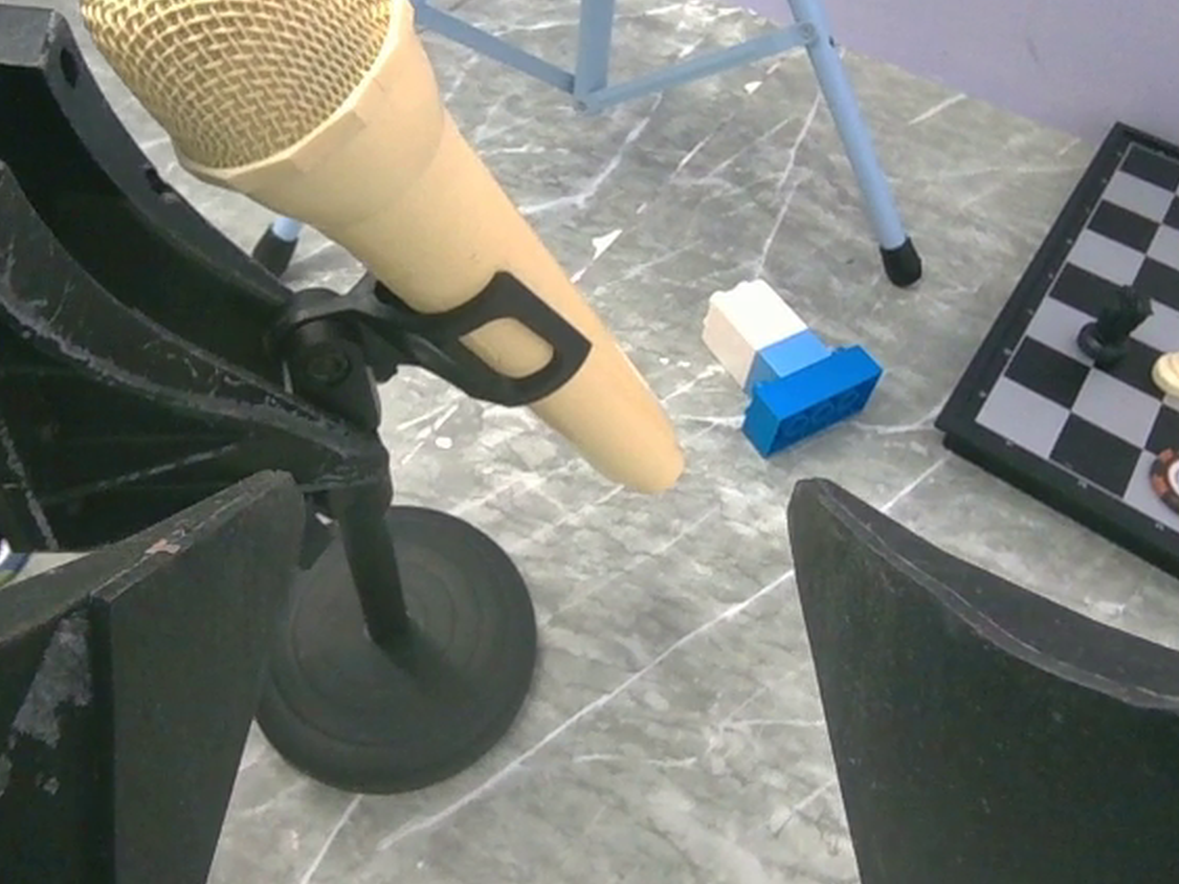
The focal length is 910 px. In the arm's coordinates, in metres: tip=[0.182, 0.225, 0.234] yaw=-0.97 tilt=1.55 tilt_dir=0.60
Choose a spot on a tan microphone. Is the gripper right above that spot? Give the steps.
Tan microphone: pixel (363, 158)
Where the gripper would land: (533, 832)
Gap right in the picture ≈ -0.032 m
Gap up in the picture ≈ 0.047 m
Picture right, in the arm's axes = (cos(yaw), sin(yaw)) = (cos(-0.97), sin(-0.97)) = (0.565, -0.825)
Picture up, in the arm's axes = (-sin(yaw), cos(yaw)) = (0.825, 0.565)
Move = gap right · picture right + gap up · picture up = -0.032 · (0.565, -0.825) + 0.047 · (0.825, 0.565) = (0.021, 0.053) m
Goal = tip + move = (0.182, 0.225) + (0.021, 0.053) = (0.203, 0.278) m
Distance to move = √(0.021² + 0.053²) = 0.057 m
Lined up (within 0.02 m)? 0.057 ≥ 0.02, so no
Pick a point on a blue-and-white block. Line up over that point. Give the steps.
Blue-and-white block: pixel (788, 376)
Where the gripper would land: (533, 832)
Gap right in the picture ≈ 0.114 m
Gap up in the picture ≈ 0.191 m
Picture right, in the arm's axes = (cos(yaw), sin(yaw)) = (cos(-0.97), sin(-0.97)) = (0.565, -0.825)
Picture up, in the arm's axes = (-sin(yaw), cos(yaw)) = (0.825, 0.565)
Move = gap right · picture right + gap up · picture up = 0.114 · (0.565, -0.825) + 0.191 · (0.825, 0.565) = (0.222, 0.014) m
Goal = tip + move = (0.182, 0.225) + (0.222, 0.014) = (0.404, 0.239) m
Distance to move = √(0.222² + 0.014²) = 0.222 m
Lined up before moving (within 0.02 m)? 0.222 ≥ 0.02, so no
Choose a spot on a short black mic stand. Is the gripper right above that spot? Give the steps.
Short black mic stand: pixel (405, 660)
Where the gripper would land: (533, 832)
Gap right in the picture ≈ -0.052 m
Gap up in the picture ≈ 0.057 m
Picture right, in the arm's axes = (cos(yaw), sin(yaw)) = (cos(-0.97), sin(-0.97)) = (0.565, -0.825)
Picture up, in the arm's axes = (-sin(yaw), cos(yaw)) = (0.825, 0.565)
Move = gap right · picture right + gap up · picture up = -0.052 · (0.565, -0.825) + 0.057 · (0.825, 0.565) = (0.018, 0.075) m
Goal = tip + move = (0.182, 0.225) + (0.018, 0.075) = (0.200, 0.300) m
Distance to move = √(0.018² + 0.075²) = 0.077 m
Lined up (within 0.02 m)? 0.077 ≥ 0.02, so no
